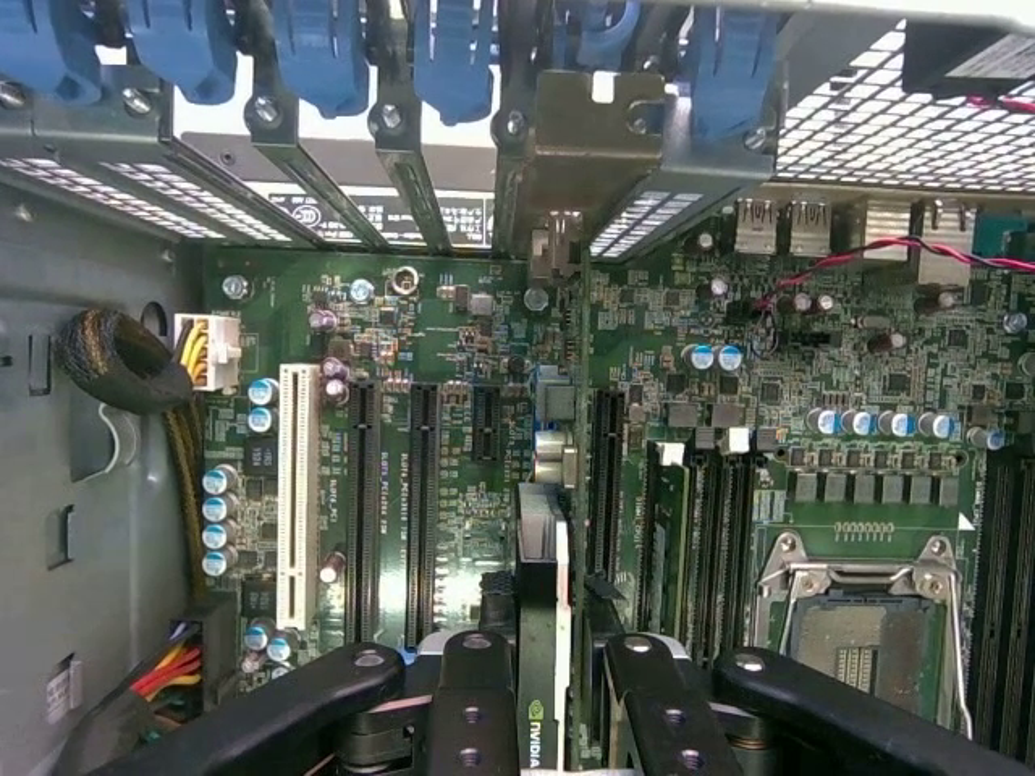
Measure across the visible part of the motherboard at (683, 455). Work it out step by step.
Real size ≈ 27.3 cm
Edges: (207, 427), (989, 473)
Apparent size = sqrt((989 - 207)^2 + (473 - 427)^2) = 783 px
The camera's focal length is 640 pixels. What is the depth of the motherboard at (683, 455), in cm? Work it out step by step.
Distance = focal length * real size / apparent size = 640 * 27.3 / 783 = 22.3 cm
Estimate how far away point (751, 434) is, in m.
0.205
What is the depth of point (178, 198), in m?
0.144
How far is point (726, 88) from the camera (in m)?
0.094
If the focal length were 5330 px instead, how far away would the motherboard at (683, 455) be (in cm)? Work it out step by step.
Distance = focal length * real size / apparent size = 5330 * 27.3 / 783 = 185.8 cm
